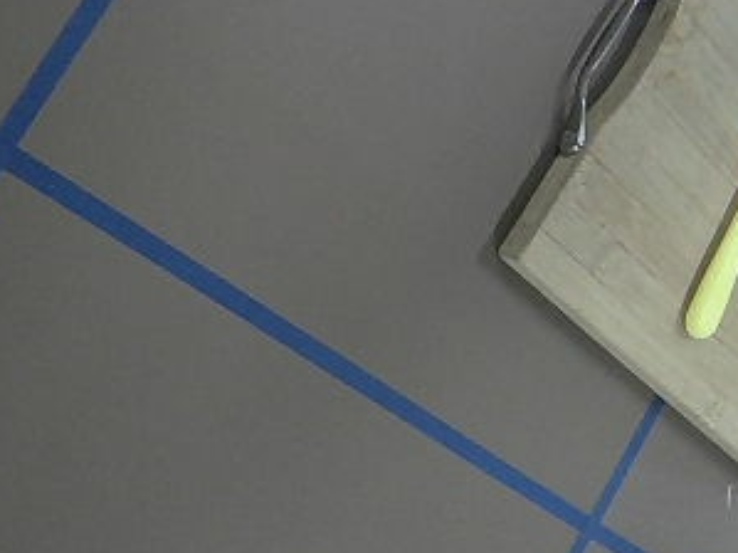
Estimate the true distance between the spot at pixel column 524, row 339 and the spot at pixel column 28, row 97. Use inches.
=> roughly 11.4 inches
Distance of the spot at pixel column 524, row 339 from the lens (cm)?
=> roughly 59.8 centimetres
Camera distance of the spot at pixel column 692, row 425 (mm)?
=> roughly 688 millimetres
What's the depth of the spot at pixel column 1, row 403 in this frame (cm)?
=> roughly 44.7 centimetres
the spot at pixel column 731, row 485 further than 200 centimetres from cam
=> no
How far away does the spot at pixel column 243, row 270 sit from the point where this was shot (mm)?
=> roughly 494 millimetres
